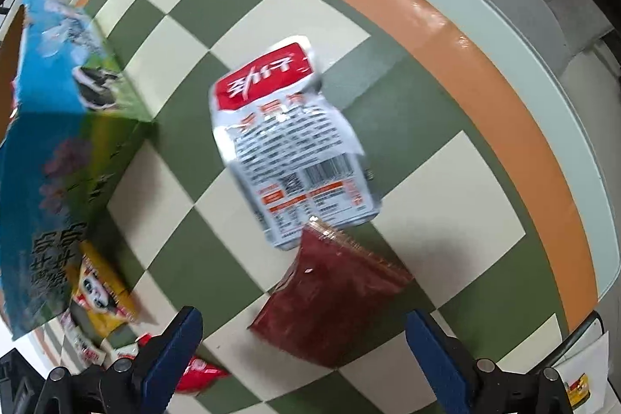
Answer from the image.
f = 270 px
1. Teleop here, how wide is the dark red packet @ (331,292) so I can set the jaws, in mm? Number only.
61
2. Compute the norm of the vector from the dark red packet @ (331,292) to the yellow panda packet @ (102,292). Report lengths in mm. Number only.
201
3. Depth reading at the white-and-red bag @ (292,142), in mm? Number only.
143
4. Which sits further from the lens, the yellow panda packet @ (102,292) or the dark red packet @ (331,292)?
yellow panda packet
